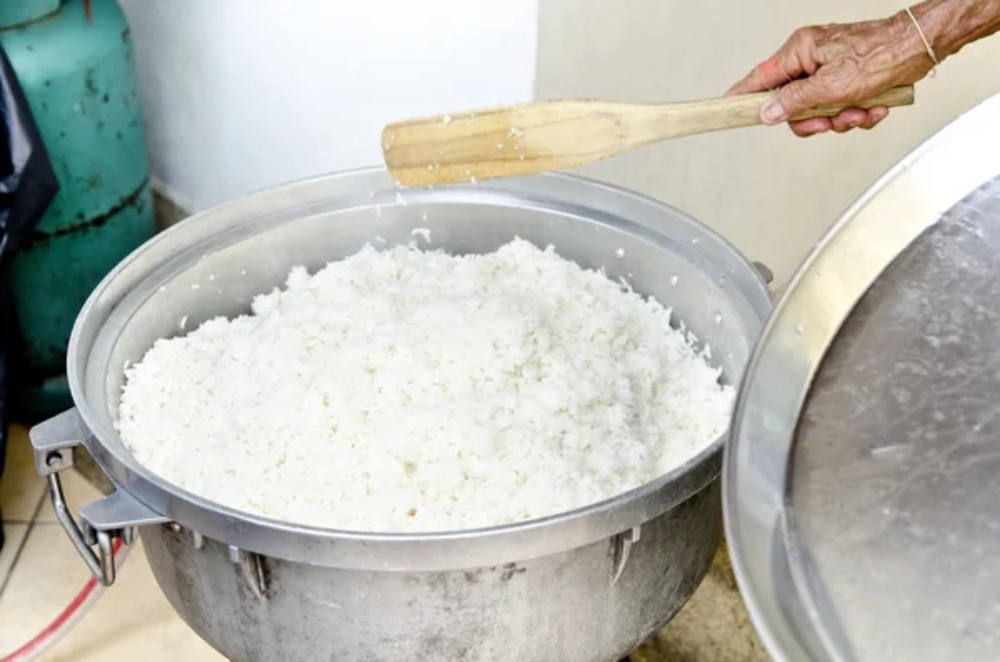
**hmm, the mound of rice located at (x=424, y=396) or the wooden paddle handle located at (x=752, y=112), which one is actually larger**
mound of rice

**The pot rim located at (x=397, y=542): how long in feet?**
1.4

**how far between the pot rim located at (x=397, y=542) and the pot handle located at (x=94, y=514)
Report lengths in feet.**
0.8

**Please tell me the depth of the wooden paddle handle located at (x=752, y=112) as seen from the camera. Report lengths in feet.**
4.0

